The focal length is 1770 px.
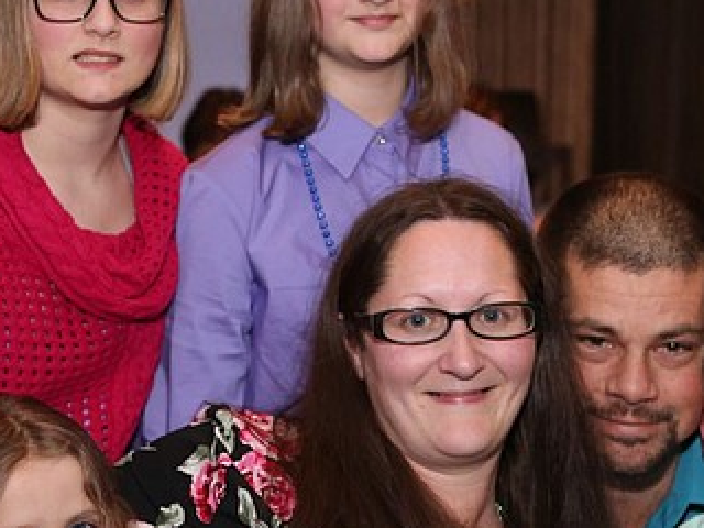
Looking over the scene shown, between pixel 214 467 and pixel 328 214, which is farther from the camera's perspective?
pixel 328 214

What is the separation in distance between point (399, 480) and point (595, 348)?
44cm

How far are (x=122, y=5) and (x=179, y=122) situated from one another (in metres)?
8.46

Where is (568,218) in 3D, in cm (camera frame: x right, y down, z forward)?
(27, -5, 217)

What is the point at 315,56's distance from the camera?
7.32ft

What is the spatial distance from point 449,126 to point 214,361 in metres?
0.46

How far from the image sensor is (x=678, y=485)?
212cm

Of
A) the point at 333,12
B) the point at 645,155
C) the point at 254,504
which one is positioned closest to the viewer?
the point at 254,504

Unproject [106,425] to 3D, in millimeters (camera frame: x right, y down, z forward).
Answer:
(-291, 192, 2091)

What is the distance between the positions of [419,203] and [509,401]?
0.73 feet

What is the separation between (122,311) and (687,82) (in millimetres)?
7294

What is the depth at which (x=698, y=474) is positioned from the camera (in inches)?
82.4

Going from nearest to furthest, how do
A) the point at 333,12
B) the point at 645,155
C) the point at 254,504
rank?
the point at 254,504 < the point at 333,12 < the point at 645,155

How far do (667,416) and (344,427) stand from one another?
19.4 inches

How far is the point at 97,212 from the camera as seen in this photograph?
2.07m

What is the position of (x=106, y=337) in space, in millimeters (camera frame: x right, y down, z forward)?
(-284, 86, 2048)

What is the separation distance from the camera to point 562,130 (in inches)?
353

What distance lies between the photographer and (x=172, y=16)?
2120 mm

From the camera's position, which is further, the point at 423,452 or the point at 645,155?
the point at 645,155

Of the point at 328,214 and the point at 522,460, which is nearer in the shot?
the point at 522,460

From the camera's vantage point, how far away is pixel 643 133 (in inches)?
357

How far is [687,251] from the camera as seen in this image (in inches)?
82.9

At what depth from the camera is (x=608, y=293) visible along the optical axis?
208 centimetres
